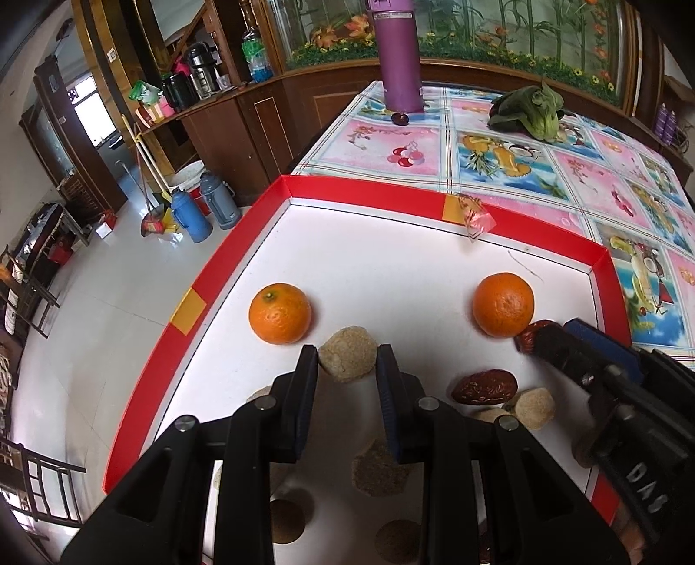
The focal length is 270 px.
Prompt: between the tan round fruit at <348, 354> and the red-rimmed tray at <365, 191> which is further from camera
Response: the red-rimmed tray

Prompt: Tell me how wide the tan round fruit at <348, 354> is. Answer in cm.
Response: roughly 2.6 cm

